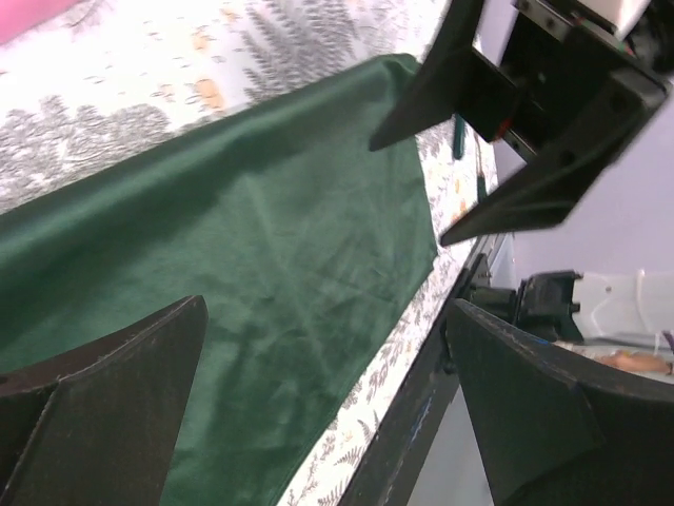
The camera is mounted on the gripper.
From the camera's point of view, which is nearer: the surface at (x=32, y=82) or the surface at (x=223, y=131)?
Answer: the surface at (x=32, y=82)
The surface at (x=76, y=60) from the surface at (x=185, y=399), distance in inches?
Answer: 5.7 inches
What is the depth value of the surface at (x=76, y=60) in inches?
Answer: 6.7 inches
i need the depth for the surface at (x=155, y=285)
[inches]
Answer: 7.9 inches
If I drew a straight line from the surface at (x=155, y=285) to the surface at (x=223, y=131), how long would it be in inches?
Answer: 3.7 inches
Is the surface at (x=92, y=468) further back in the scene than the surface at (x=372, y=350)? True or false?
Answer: false
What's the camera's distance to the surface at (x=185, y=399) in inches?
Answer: 5.2 inches
